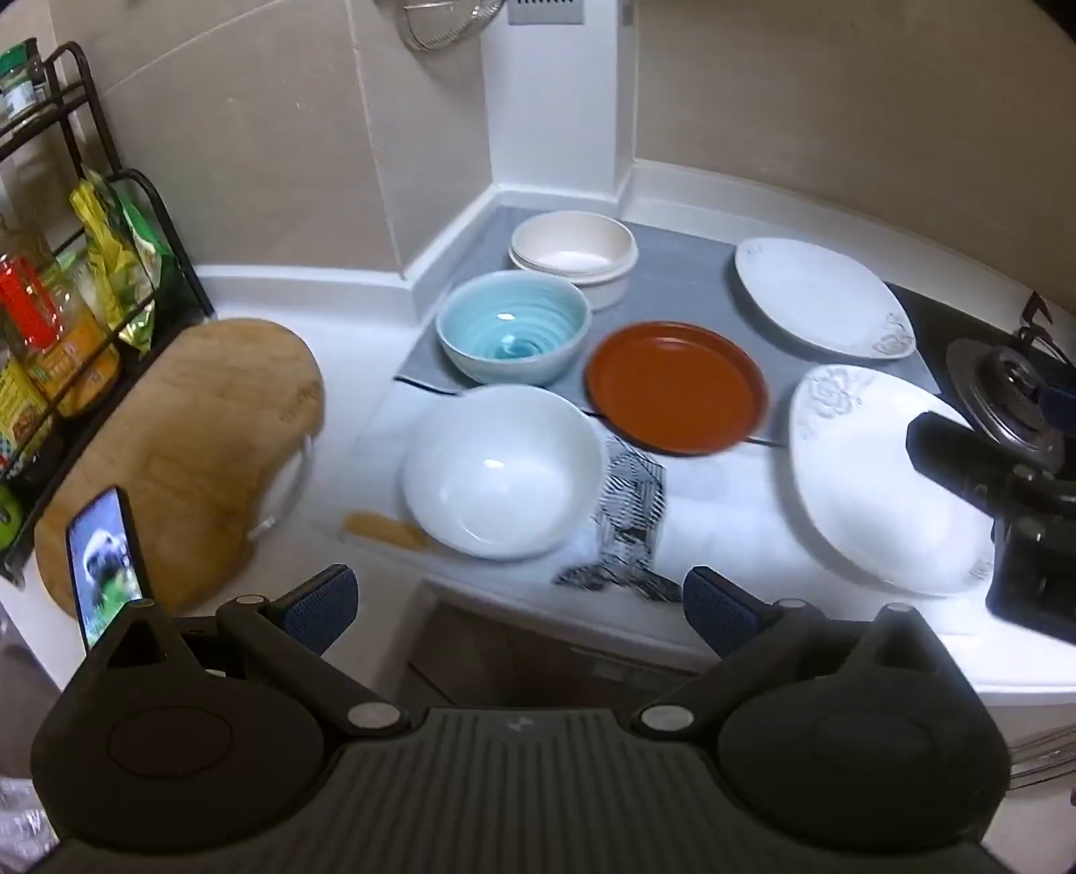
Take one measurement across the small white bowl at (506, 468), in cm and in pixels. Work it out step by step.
True span ≈ 12.1 cm
Opposite edges: (411, 448), (600, 495)
Span in the image = sqrt((600 - 411)^2 + (495 - 448)^2) = 195 px
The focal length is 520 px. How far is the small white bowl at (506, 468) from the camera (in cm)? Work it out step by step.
Distance from the camera = focal length * true span / span in the image = 520 * 12.1 / 195 = 32.3 cm
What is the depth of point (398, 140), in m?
0.37
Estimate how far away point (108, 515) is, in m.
0.33
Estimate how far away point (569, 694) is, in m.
0.33
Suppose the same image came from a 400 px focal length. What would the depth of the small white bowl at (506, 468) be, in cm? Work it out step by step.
Distance from the camera = focal length * true span / span in the image = 400 * 12.1 / 195 = 24.8 cm
